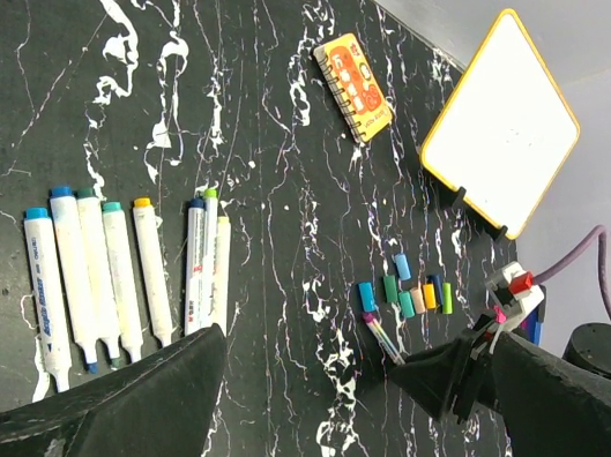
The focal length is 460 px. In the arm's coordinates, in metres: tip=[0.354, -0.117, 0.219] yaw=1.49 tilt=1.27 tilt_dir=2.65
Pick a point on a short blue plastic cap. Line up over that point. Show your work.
Short blue plastic cap: pixel (35, 212)
Where the gripper would land: (98, 349)
Gap right in the image ≈ -0.042 m
Gap up in the image ≈ 0.075 m
Image right, in the arm's axes = (cos(yaw), sin(yaw)) = (cos(1.49), sin(1.49)) = (0.081, 0.997)
Image up, in the arm's axes = (-sin(yaw), cos(yaw)) = (-0.997, 0.081)
Move = gap right × image right + gap up × image up = -0.042 × (0.081, 0.997) + 0.075 × (-0.997, 0.081) = (-0.078, -0.036) m
Target = tip + move = (0.354, -0.117) + (-0.078, -0.036) = (0.276, -0.153) m
Distance to move = √((-0.078)² + (-0.036)²) = 0.086 m
Already lined up (within 0.02 m)? 0.086 ≥ 0.02, so no
